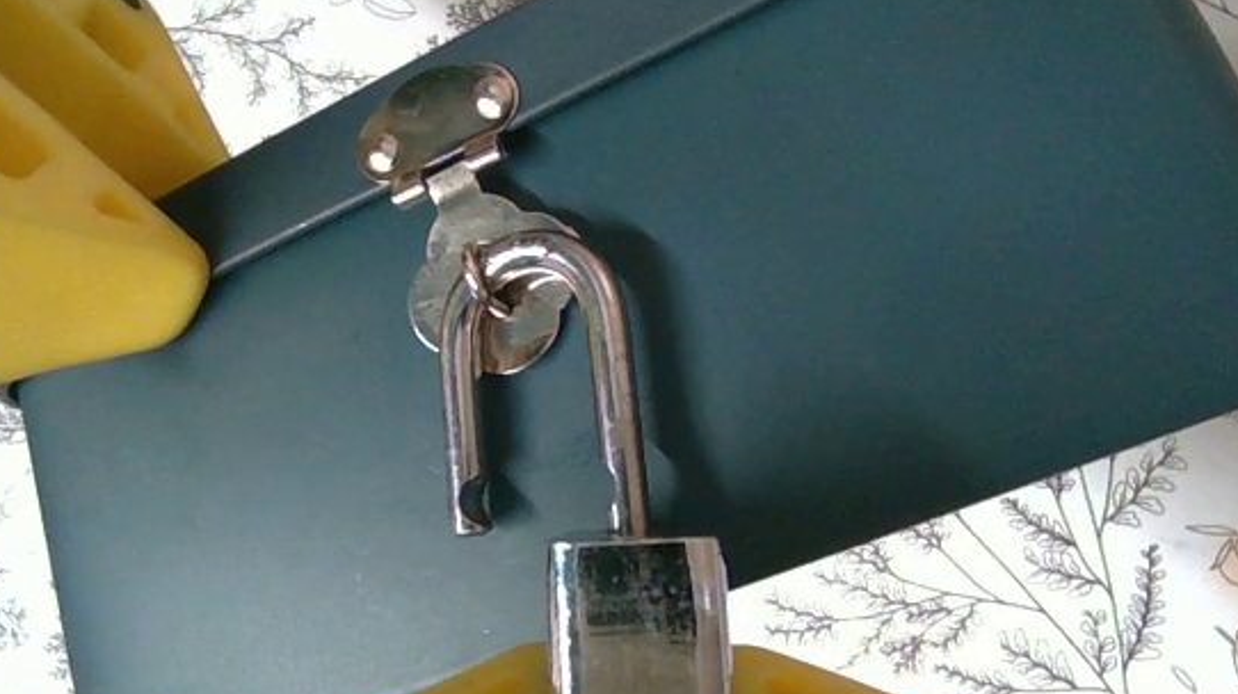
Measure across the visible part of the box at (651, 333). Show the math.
Physical span ≈ 7.3 cm
Opposite edges: (532, 4), (742, 583)
Span in the image = √((742 - 532)² + (583 - 4)²) = 616 px
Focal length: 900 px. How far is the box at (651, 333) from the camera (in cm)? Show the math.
Depth = focal length · physical span / span in the image = 900 · 7.3 / 616 = 10.7 cm
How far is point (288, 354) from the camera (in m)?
0.116
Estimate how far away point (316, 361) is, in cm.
11.5
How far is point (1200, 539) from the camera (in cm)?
19.2
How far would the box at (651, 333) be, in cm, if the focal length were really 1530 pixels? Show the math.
Depth = focal length · physical span / span in the image = 1530 · 7.3 / 616 = 18.1 cm
